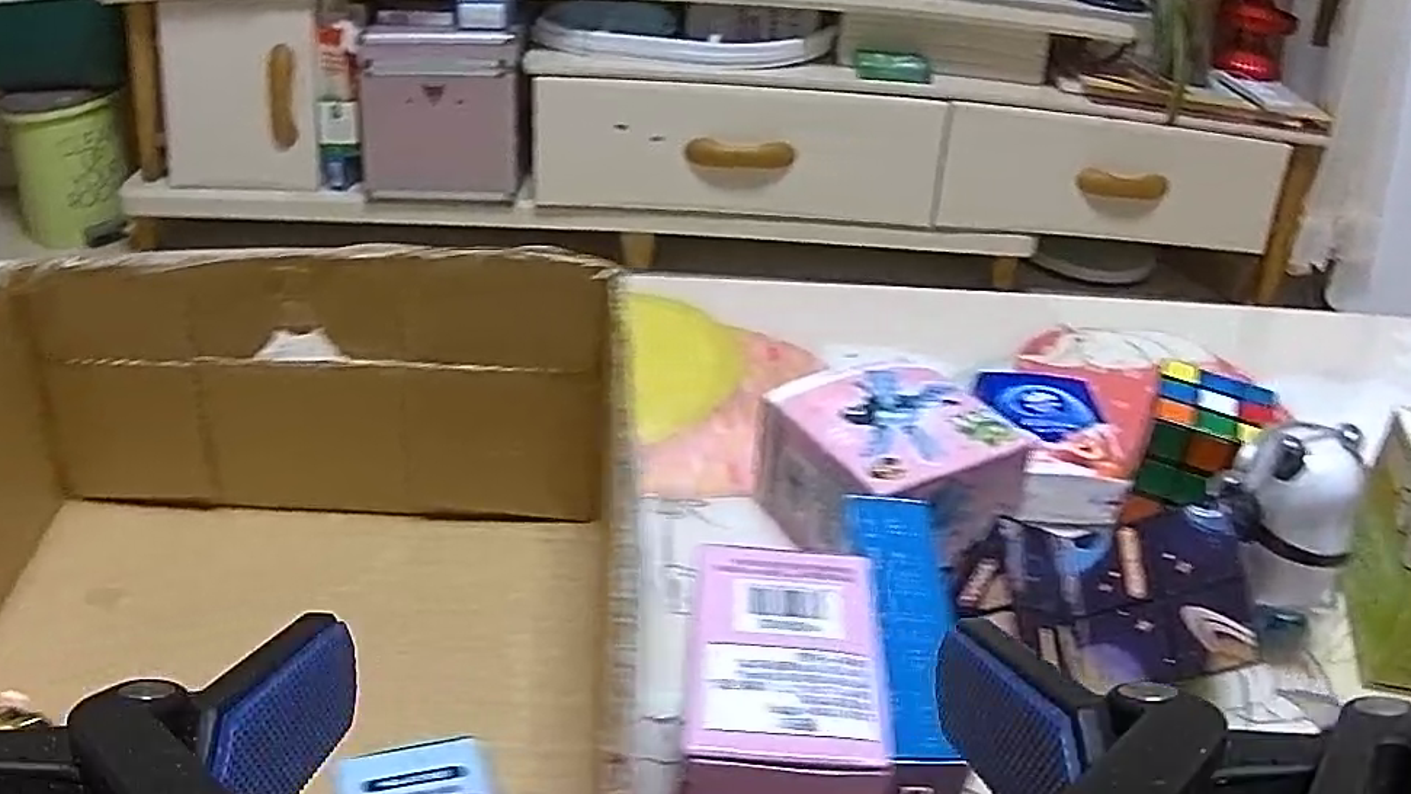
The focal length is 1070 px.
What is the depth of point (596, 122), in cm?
124.4
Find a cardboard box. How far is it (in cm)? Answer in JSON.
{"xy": [132, 464], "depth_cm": 33.1}
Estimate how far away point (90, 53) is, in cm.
122.9
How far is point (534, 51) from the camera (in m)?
1.225
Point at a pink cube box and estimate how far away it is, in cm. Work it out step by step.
Position in the image: (786, 754)
Edge pixels: (684, 734), (891, 755)
Size in pixels = sqrt((891 - 684)^2 + (755 - 734)^2) = 208 px
Real size: about 4.1 cm
Depth = focal length * real size / size in pixels = 1070 * 4.1 / 208 = 21.1 cm
